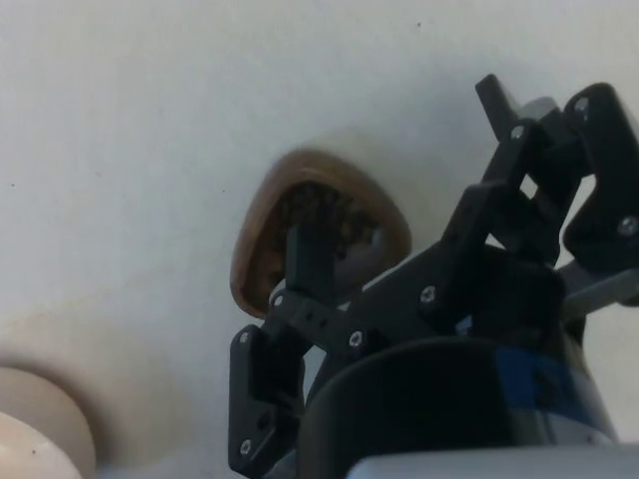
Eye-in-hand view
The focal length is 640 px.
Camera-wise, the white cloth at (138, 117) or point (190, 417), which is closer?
The white cloth at (138, 117) is closer.

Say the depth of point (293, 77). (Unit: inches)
Maybe 11.0 in.

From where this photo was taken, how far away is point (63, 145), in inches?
Somewhere near 11.9 in.

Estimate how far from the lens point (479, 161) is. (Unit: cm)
Close to 29.2 cm.

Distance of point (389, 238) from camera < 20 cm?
Nope

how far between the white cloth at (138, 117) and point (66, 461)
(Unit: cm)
The distance is about 17.9 cm.

